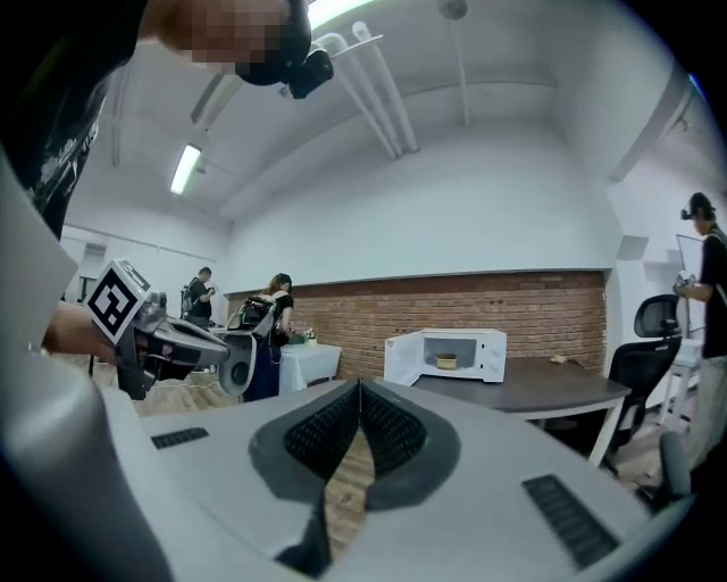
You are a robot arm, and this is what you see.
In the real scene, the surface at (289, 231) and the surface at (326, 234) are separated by 0.69 meters, point to point.
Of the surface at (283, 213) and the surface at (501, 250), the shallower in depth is the surface at (501, 250).
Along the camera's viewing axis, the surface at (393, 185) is 1.49 meters out.
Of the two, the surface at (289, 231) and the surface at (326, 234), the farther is the surface at (289, 231).
